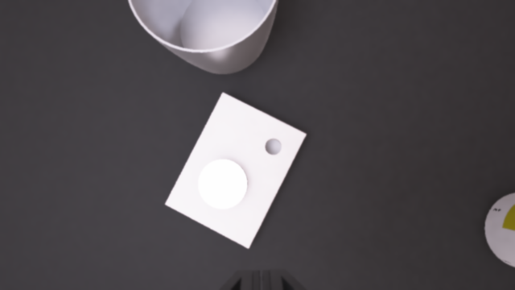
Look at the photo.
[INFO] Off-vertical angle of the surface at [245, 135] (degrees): 90°
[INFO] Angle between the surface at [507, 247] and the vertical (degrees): 0°
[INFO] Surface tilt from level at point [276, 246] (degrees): 0°
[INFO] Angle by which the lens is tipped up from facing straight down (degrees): 5°
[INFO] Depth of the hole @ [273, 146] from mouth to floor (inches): 0.6 inches
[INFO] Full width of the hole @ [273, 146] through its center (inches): 0.5 inches
